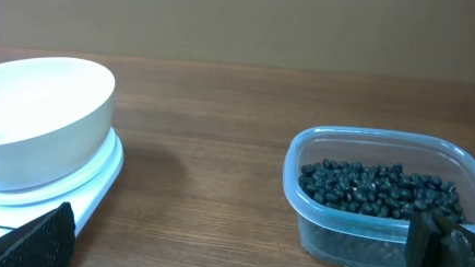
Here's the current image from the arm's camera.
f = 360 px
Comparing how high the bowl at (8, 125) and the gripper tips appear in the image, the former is higher.
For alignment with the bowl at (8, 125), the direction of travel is left.
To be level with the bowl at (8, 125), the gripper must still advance 10.0 inches.
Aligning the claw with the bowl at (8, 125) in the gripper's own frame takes 10.1 inches left and 4.4 inches down.
